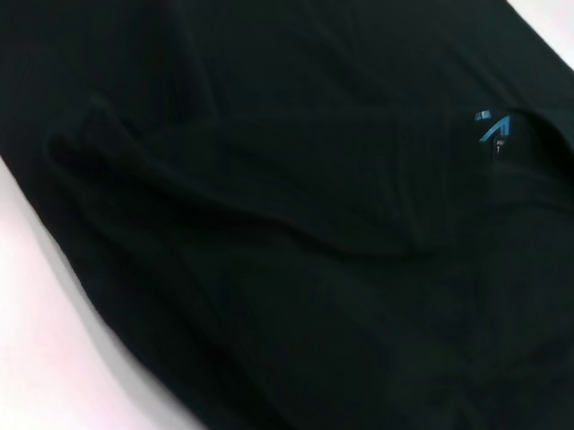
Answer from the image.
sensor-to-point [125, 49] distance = 28.0 centimetres.
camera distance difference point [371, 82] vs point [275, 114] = 6.3 centimetres.
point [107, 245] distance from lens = 21.0 centimetres.
